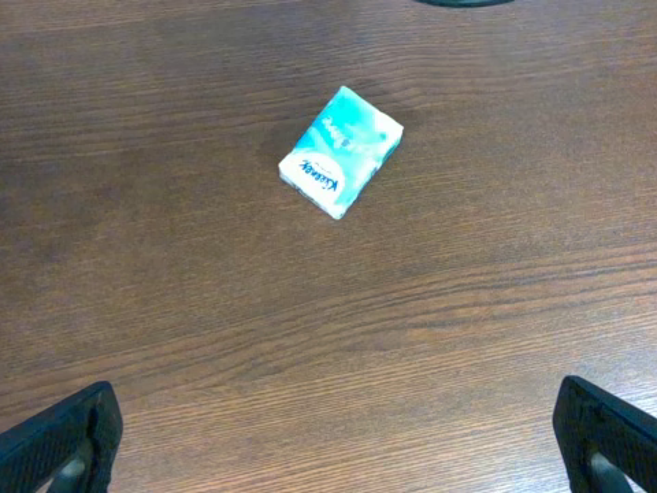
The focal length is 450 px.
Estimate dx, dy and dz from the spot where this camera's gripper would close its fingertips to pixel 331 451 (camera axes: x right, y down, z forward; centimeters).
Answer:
(0.1, 9.6, 18.6)

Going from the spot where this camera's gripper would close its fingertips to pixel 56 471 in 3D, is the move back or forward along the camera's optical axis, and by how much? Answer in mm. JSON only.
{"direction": "back", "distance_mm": 18}

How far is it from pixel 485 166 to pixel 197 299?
22.7cm

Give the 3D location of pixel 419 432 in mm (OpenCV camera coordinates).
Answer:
(59, 120, 286)

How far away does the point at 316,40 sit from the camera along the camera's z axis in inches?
13.60

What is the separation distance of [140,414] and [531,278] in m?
0.277

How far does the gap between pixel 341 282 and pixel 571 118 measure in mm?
224

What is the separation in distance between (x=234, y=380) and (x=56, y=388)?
0.362ft

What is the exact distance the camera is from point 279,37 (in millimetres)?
344

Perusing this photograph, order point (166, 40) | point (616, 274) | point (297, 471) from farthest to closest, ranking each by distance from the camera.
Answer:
point (166, 40), point (616, 274), point (297, 471)

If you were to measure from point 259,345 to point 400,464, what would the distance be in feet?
0.387

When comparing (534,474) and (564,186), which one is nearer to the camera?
(534,474)

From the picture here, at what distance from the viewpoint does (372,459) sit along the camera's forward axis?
281 millimetres

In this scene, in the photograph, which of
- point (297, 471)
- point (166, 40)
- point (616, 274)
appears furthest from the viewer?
point (166, 40)

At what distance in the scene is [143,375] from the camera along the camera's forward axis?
0.935ft

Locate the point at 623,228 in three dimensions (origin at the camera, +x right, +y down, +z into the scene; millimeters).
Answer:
(221, -14, 324)

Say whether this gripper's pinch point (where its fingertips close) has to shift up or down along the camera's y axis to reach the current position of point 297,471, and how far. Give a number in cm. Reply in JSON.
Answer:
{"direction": "down", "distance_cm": 10.7}

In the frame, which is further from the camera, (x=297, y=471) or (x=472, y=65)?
(x=472, y=65)

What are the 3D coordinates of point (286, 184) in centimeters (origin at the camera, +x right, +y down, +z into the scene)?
(-3.0, -4.4, 31.9)

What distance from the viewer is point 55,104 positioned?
0.323m

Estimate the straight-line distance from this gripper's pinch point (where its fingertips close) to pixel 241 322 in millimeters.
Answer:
209

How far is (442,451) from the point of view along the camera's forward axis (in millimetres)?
284

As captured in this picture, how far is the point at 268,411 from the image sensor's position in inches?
11.18

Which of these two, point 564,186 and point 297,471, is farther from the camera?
point 564,186

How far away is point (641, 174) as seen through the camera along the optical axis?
33.5cm

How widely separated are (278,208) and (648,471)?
269 millimetres

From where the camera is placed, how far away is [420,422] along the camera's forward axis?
287mm
